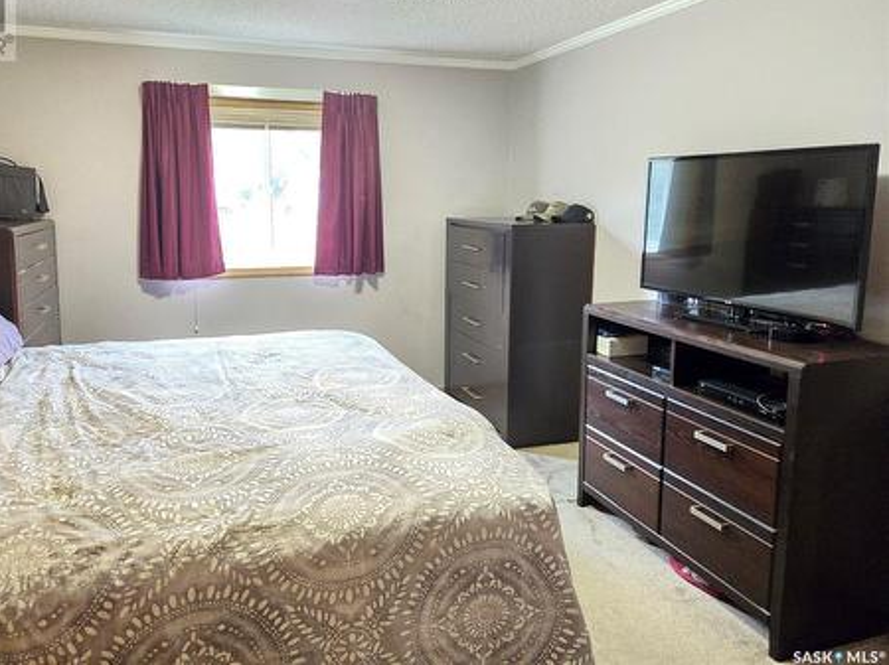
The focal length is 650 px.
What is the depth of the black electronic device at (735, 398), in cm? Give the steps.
Edge pixels: (696, 383), (786, 412)
Actual size ≈ 31.4 cm
Size in the image = √((786 - 696)² + (412 - 383)²) = 95 px
Depth = focal length × actual size / size in the image = 650 × 31.4 / 95 = 214.8 cm
